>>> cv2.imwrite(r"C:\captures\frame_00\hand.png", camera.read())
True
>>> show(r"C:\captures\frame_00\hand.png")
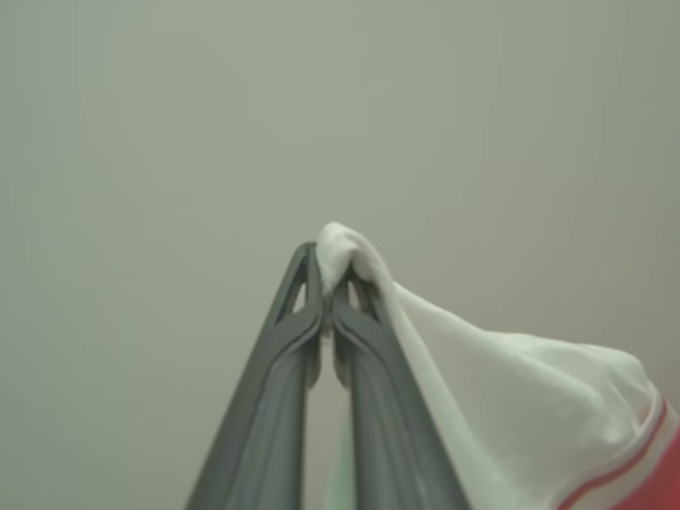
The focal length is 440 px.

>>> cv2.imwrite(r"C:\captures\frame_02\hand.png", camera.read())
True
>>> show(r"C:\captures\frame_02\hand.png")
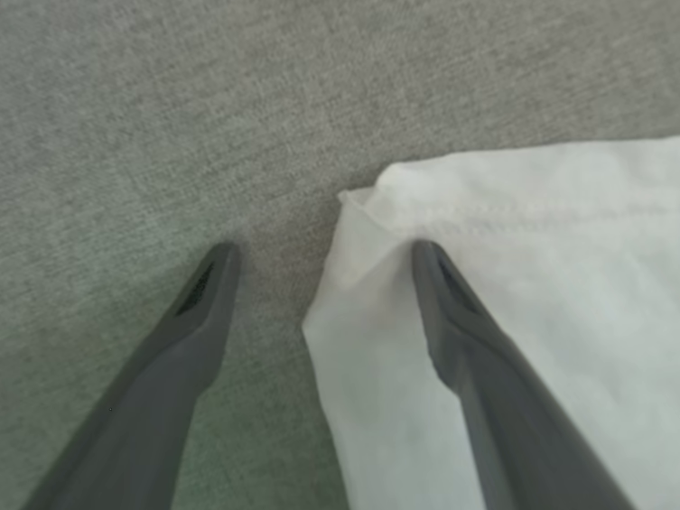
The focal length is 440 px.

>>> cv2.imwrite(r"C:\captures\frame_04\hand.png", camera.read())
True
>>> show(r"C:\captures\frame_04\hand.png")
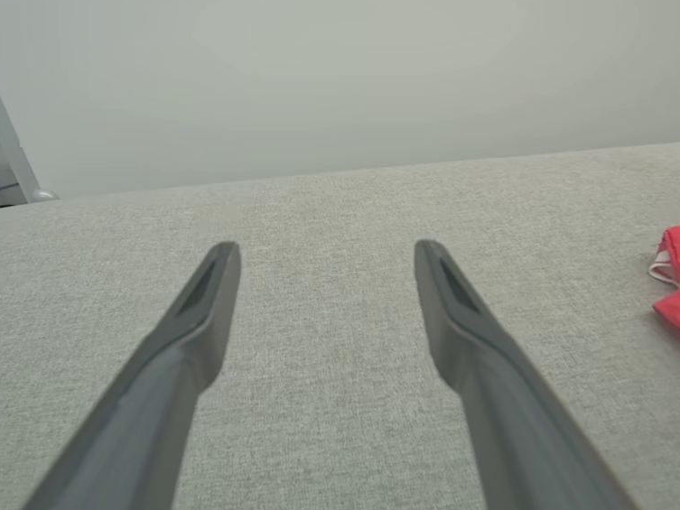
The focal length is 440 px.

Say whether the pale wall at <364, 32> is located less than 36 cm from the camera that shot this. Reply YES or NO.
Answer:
NO
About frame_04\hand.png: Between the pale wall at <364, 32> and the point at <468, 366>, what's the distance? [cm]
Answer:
roughly 53.7 cm
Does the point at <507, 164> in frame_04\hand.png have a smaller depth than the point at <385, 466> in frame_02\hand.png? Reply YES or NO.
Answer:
NO
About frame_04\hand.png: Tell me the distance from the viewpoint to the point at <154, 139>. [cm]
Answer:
roughly 59.1 cm
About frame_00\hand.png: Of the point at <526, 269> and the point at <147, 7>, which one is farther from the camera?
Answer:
the point at <526, 269>
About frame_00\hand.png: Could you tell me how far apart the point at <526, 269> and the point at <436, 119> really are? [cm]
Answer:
roughly 16.0 cm
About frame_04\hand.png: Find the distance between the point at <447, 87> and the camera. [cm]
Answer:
roughly 58.1 cm
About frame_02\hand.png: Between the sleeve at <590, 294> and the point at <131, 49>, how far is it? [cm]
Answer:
roughly 11.0 cm
